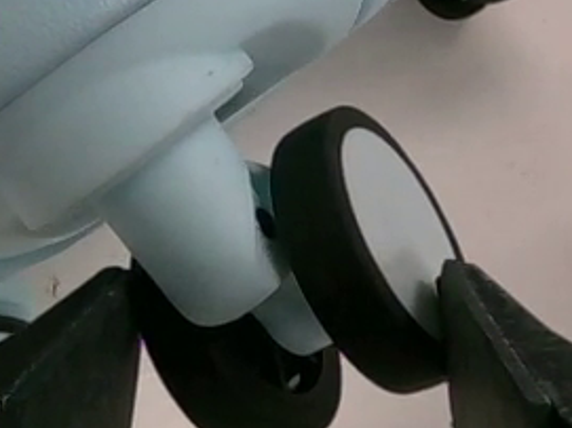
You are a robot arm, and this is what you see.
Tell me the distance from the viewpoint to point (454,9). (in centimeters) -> 48.2cm
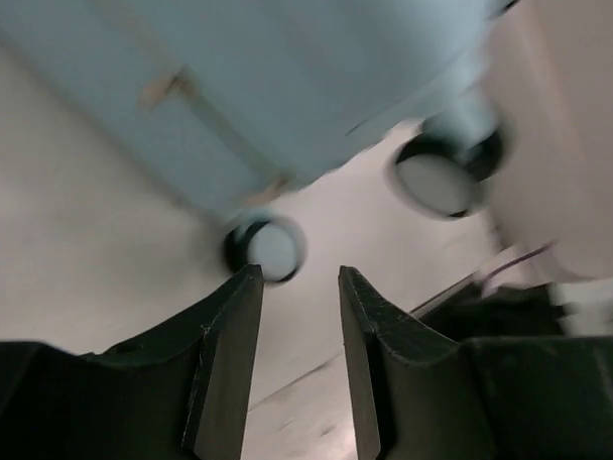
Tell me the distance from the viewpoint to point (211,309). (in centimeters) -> 10.0cm
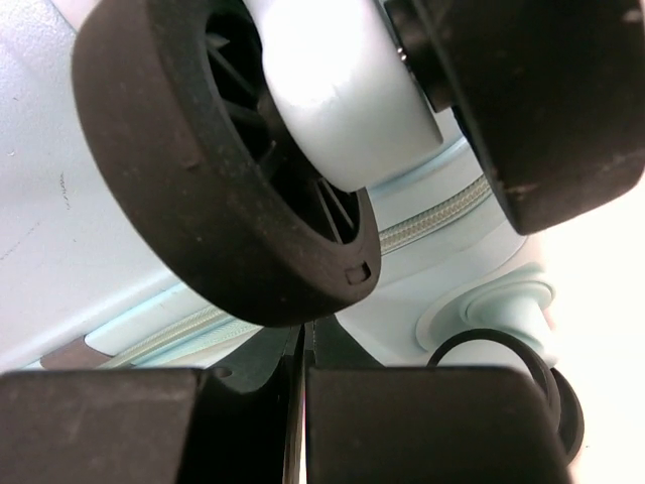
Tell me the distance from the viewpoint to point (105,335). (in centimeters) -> 19.6cm
